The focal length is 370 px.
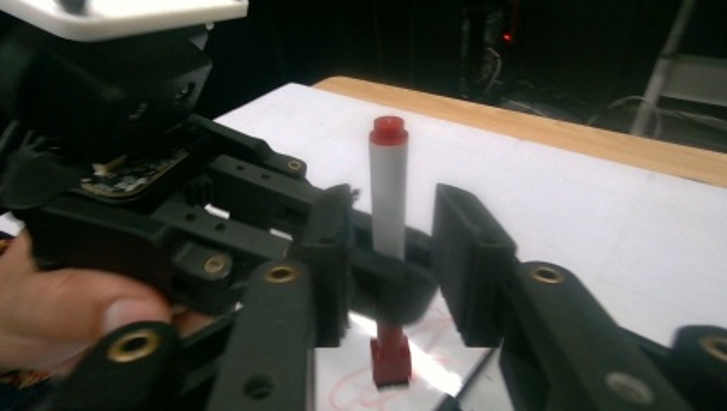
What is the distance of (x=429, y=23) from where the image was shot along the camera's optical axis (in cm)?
152.3

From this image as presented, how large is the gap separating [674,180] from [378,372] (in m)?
0.328

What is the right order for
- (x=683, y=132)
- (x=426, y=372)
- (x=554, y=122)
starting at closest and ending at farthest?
(x=426, y=372)
(x=554, y=122)
(x=683, y=132)

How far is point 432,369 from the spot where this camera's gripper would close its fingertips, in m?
0.137

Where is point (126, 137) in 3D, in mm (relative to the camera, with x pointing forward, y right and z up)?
(95, -61, 17)

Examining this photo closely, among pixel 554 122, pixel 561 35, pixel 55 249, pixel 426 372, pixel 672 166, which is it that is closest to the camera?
pixel 55 249

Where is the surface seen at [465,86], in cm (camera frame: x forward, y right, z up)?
(175.1, 48.3, 55.9)

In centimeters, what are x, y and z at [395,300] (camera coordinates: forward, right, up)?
(10.0, 0.9, -2.6)

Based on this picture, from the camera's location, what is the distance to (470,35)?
1665 mm

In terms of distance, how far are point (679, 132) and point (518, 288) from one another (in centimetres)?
170.5

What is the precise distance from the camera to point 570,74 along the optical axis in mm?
1612

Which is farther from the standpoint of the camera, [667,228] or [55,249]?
[667,228]

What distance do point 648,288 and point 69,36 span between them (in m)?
0.310

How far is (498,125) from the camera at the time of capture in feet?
1.520

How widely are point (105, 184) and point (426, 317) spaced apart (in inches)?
7.74

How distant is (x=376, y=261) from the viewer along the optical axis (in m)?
0.099

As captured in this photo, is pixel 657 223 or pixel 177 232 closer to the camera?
pixel 177 232

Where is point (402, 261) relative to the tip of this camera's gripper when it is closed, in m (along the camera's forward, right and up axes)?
(-0.010, 0.002, -0.009)

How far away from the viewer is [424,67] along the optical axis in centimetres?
160.0

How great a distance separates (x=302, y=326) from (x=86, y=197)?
67 mm

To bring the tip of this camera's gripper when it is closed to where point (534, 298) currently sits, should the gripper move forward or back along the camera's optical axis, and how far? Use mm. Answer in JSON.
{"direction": "back", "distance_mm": 38}

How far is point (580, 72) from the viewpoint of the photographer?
61.72 inches

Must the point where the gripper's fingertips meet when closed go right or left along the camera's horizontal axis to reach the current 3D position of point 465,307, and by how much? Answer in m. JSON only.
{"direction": "right", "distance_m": 0.017}

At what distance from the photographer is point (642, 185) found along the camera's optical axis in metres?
0.319

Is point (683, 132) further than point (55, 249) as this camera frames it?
Yes

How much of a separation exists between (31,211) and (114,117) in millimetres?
29

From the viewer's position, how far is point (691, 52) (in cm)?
122.1
